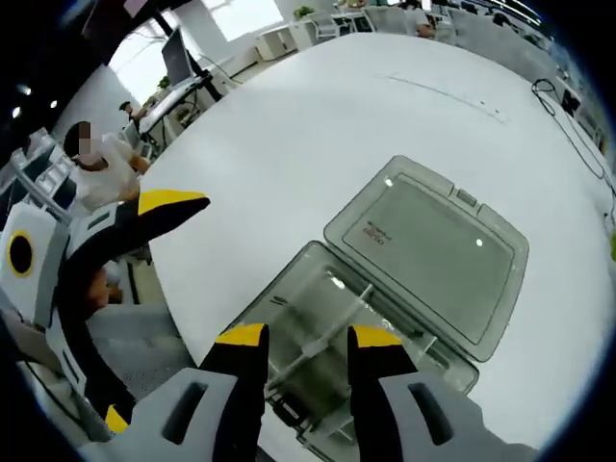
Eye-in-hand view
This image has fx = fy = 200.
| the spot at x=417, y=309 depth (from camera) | 115 mm |
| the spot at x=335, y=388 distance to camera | 134 mm |
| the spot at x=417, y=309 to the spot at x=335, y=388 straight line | 95 mm |
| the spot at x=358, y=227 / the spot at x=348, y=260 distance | 31 mm |
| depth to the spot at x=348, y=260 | 146 mm |
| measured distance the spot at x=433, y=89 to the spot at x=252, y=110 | 386 mm |
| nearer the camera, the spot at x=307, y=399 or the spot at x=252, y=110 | the spot at x=307, y=399 |
